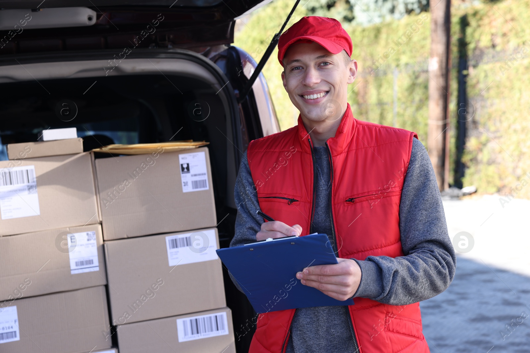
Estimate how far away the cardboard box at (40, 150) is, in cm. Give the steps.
Edges: (7, 152), (83, 145)
Physical size ~ 31.5 cm
Apparent size = sqrt((83 - 7)**2 + (152 - 145)**2) = 76 px
Focal length ~ 480 px
Distance = focal length * physical size / apparent size = 480 * 31.5 / 76 = 198.9 cm
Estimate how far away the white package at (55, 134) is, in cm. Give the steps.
Edges: (39, 135), (76, 132)
Physical size ~ 15.8 cm
Apparent size = sqrt((76 - 39)**2 + (135 - 132)**2) = 37 px
Distance = focal length * physical size / apparent size = 480 * 15.8 / 37 = 205.0 cm
